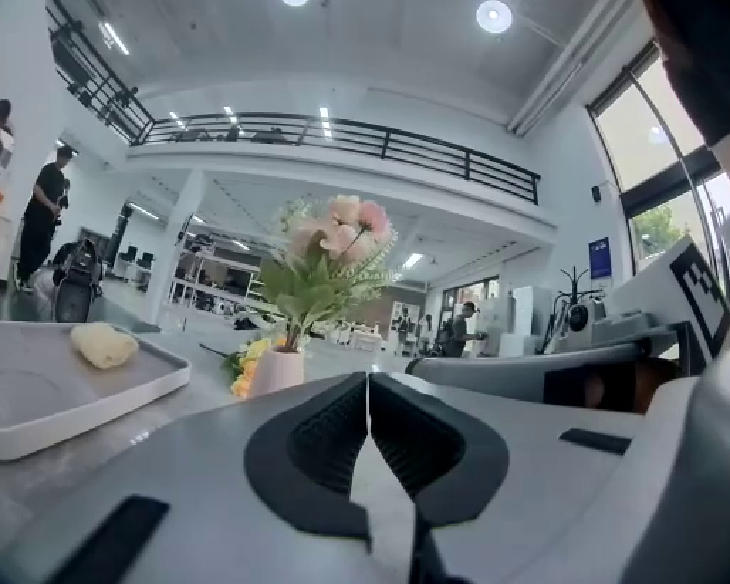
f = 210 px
<question>Give the pixel coordinates of the vase. Format: JSON</question>
<answer>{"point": [281, 370]}</answer>
